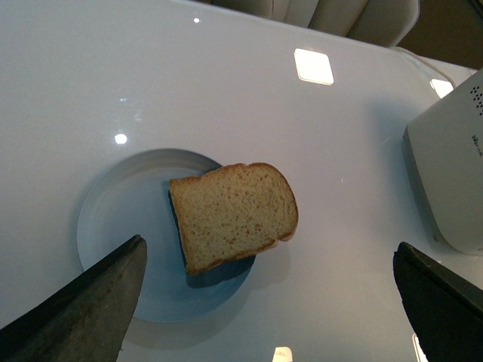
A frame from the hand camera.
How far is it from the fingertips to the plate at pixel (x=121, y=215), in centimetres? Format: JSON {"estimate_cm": 27.7}
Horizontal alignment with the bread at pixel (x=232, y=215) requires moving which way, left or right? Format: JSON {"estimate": "left"}
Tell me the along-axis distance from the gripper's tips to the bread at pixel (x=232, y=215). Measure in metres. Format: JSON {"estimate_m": 0.205}
